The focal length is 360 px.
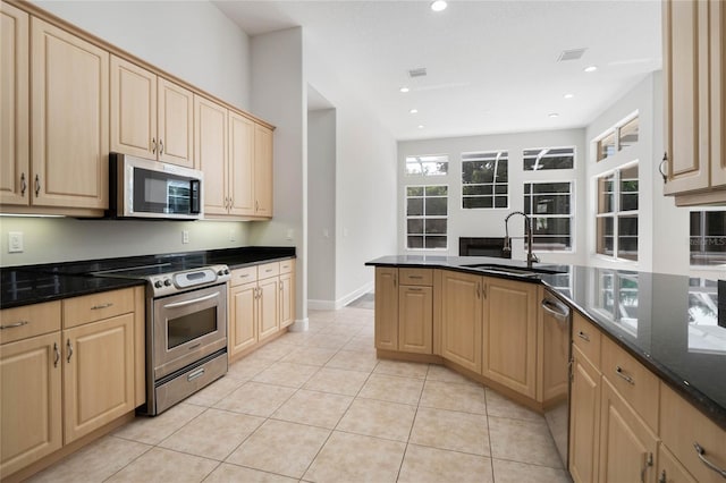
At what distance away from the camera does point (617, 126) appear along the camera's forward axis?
662 cm

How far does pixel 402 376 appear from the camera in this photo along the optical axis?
2973mm

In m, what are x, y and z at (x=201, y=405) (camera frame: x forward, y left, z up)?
(2.47, 1.11, -1.13)

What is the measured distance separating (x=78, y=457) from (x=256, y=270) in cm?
189

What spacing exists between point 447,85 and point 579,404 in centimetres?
532

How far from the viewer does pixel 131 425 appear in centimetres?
221

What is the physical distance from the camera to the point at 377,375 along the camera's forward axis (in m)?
2.99

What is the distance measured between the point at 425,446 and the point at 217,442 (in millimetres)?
1178

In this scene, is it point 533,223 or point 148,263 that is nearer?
point 148,263

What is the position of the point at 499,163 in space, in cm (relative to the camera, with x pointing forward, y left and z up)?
(894, -339, 193)

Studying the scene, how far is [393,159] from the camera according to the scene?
360 inches

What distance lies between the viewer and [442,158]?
9.34m

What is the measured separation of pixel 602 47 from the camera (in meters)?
4.56

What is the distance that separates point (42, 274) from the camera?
7.40ft

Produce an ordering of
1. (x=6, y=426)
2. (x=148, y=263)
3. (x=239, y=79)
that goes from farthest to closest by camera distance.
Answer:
(x=239, y=79) → (x=148, y=263) → (x=6, y=426)

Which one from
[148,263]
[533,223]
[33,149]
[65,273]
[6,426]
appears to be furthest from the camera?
[533,223]

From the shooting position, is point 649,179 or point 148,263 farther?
point 649,179

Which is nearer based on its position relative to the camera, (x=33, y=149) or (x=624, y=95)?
(x=33, y=149)

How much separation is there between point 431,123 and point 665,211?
176 inches

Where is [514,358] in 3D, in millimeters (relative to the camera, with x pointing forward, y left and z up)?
(2447, -1029, -798)

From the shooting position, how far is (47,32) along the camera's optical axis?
204 cm

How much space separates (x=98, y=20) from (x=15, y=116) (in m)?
1.21

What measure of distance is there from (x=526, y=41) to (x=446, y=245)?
17.9 feet
